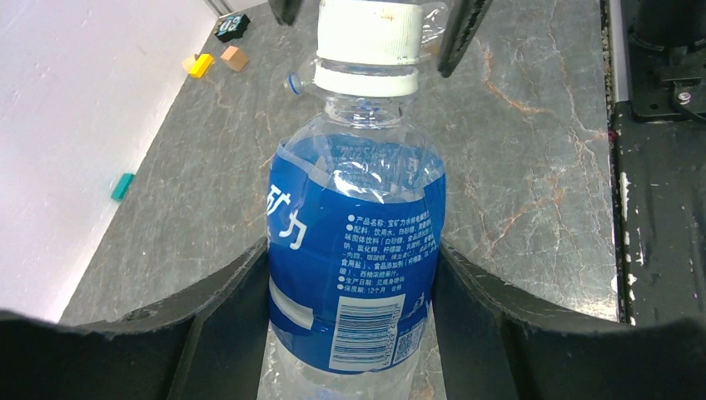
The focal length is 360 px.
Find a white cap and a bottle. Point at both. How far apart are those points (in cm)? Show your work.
White cap: pixel (369, 29), depth: about 8.8 cm
Bottle: pixel (356, 189), depth: about 9.8 cm
Difference across the image: about 3.9 cm
Depth difference = 9.8 - 8.8 = 1.0 cm
Distance = sqrt(difference across the image^2 + depth difference^2) = sqrt(3.9^2 + 1.0^2) = 4.0 cm
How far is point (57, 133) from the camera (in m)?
0.558
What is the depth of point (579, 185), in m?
0.321
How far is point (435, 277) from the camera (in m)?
0.133
